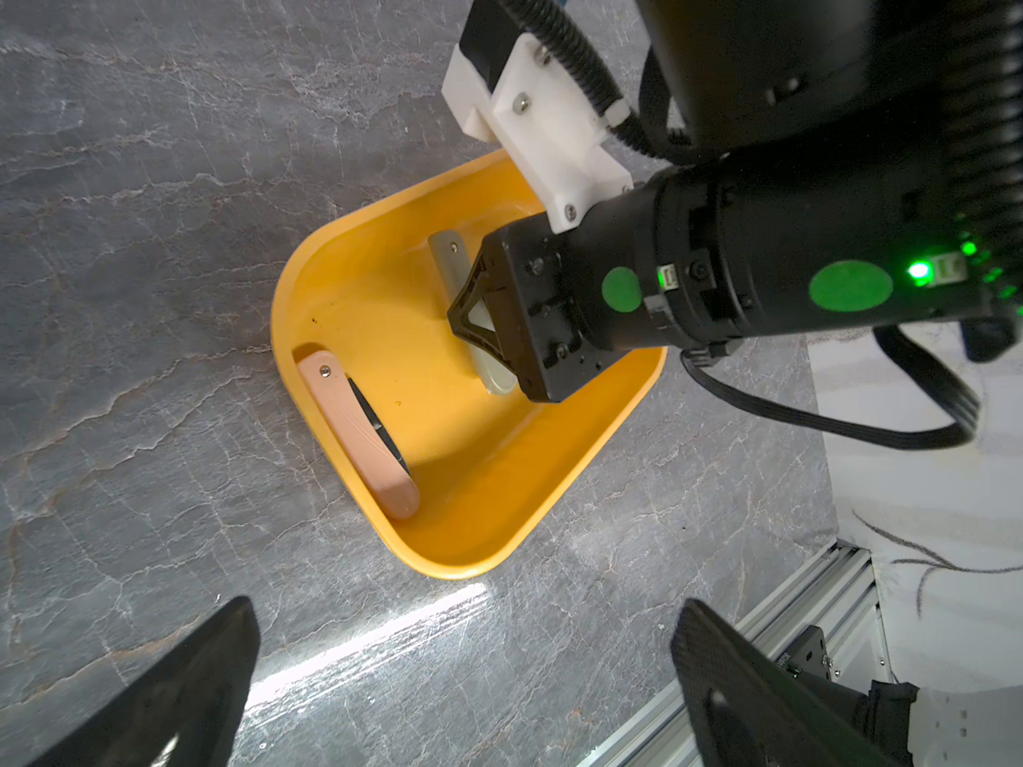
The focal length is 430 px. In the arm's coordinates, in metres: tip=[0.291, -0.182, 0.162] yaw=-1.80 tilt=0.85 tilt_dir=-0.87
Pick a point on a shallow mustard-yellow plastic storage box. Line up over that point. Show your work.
Shallow mustard-yellow plastic storage box: pixel (495, 454)
Going straight down, the gripper lands at: (293, 530)
Offset right in the picture ≈ 0.123 m
Offset up in the picture ≈ 0.037 m
Picture right, in the arm's axes = (cos(yaw), sin(yaw)) = (cos(-1.80), sin(-1.80)) = (-0.227, -0.974)
Picture up, in the arm's axes = (-sin(yaw), cos(yaw)) = (0.974, -0.227)
Move = offset right × picture right + offset up × picture up = 0.123 × (-0.227, -0.974) + 0.037 × (0.974, -0.227) = (0.008, -0.128) m
Target = tip + move = (0.291, -0.182) + (0.008, -0.128) = (0.299, -0.310) m
Distance to move = √(0.008² + (-0.128)²) = 0.128 m
Lined up to begin with (within 0.02 m)? 0.128 ≥ 0.02, so no
